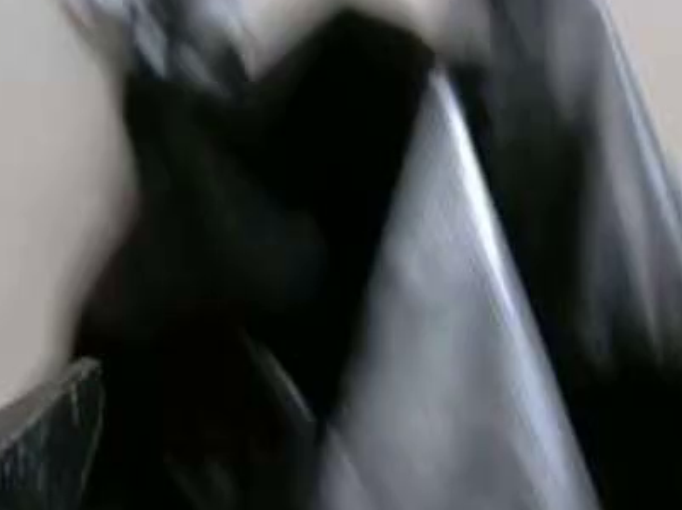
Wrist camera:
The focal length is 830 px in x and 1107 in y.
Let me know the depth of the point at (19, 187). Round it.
31 centimeters
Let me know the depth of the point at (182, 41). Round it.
33 centimeters
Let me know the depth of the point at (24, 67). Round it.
32 centimeters
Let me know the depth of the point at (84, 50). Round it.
34 centimeters
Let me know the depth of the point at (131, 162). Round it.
34 centimeters
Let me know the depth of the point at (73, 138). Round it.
33 centimeters
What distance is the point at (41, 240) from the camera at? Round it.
31 centimeters
